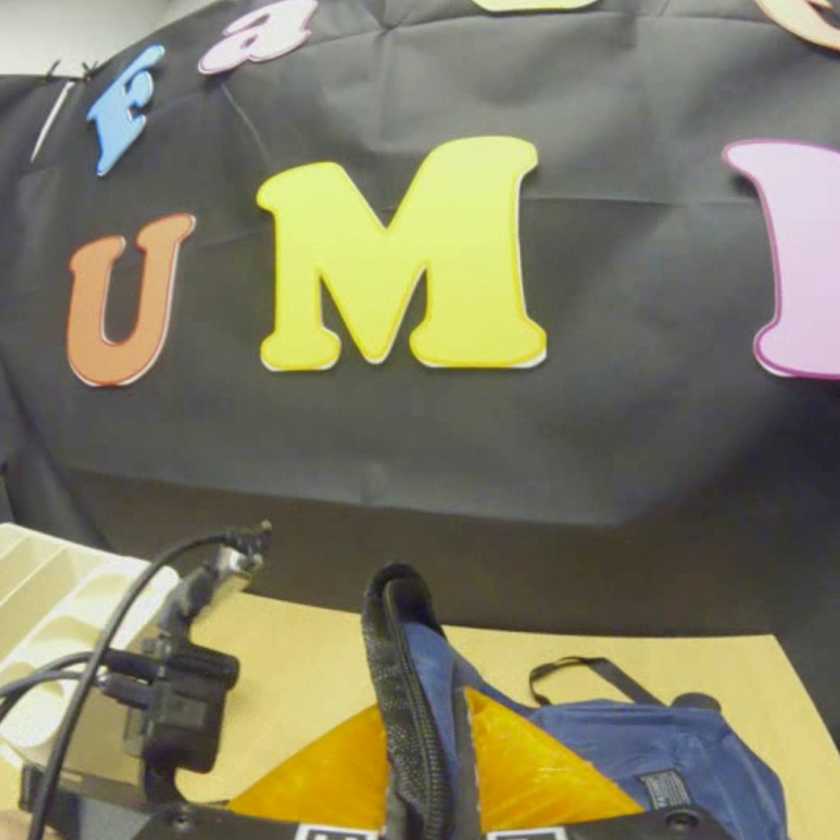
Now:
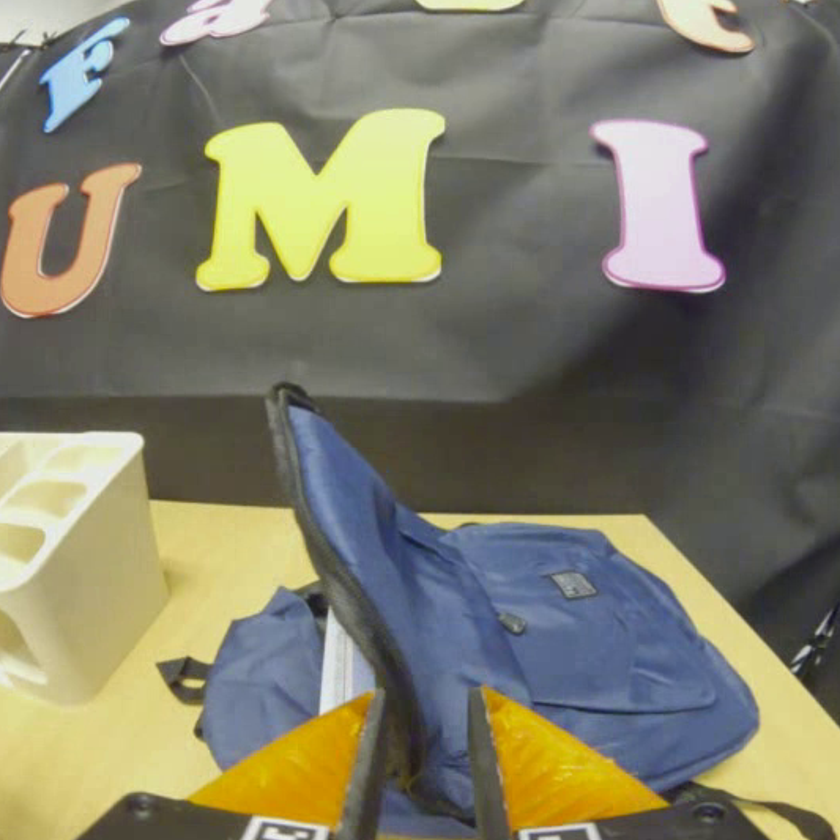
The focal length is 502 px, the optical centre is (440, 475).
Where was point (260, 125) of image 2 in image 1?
[316, 165]
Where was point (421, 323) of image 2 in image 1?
[525, 423]
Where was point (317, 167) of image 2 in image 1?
[386, 217]
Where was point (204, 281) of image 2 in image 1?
[269, 359]
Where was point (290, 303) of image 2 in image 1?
[368, 391]
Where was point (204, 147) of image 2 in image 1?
[256, 194]
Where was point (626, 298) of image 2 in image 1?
[782, 391]
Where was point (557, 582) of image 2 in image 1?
[647, 782]
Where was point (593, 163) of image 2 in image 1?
[730, 201]
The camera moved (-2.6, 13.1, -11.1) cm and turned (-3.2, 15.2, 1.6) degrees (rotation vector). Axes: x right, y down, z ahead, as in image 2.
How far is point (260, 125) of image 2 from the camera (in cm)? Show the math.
Match in image 1: (316, 165)
Lens distortion: too large to triangulate
Depth by eye ≈ 53.7 cm
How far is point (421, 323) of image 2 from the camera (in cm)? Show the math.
Match in image 1: (525, 423)
Lens distortion: too large to triangulate
Depth by eye ≈ 62.6 cm
